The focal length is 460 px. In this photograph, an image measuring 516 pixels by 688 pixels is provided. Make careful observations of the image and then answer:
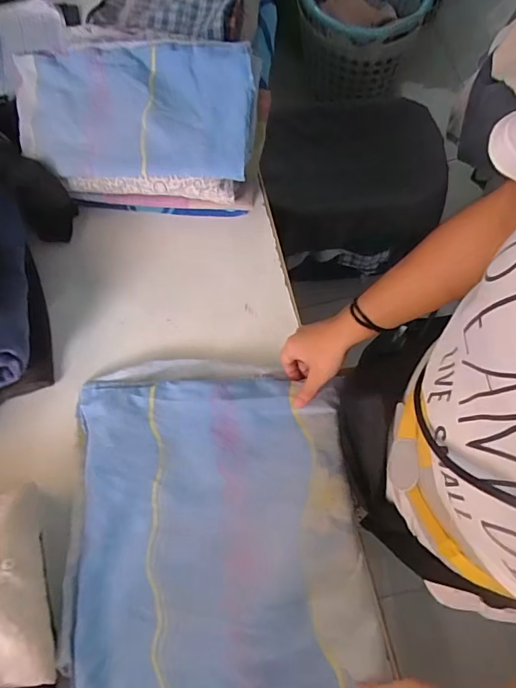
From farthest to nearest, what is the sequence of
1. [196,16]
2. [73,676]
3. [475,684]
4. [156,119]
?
[475,684], [196,16], [156,119], [73,676]

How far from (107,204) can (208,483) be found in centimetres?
41.8

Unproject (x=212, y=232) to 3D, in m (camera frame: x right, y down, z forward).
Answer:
(-0.064, -0.160, 0.658)

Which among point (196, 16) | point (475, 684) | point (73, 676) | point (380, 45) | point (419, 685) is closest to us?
point (419, 685)

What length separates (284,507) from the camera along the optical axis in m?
0.496

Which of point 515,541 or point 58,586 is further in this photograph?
point 58,586

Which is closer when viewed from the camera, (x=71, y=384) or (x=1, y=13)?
(x=71, y=384)

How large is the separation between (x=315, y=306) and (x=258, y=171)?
2.428ft

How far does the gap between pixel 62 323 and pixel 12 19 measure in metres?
0.573

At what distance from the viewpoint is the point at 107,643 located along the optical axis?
0.474 metres

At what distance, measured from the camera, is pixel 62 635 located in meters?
0.474

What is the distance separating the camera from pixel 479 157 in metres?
1.058

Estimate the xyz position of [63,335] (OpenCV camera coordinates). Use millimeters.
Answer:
(-262, -10, 624)

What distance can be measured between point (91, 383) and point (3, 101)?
1.641ft

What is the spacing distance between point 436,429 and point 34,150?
2.019ft

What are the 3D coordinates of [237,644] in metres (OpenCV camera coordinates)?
(-0.020, 0.299, 0.449)

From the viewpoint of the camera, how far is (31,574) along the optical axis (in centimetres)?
46.9

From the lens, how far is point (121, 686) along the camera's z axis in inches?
18.10

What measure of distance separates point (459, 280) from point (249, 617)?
1.265 ft

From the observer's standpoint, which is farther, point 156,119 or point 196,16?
point 196,16

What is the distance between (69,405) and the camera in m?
0.586

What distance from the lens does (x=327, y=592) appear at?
472mm

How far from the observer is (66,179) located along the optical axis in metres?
0.626
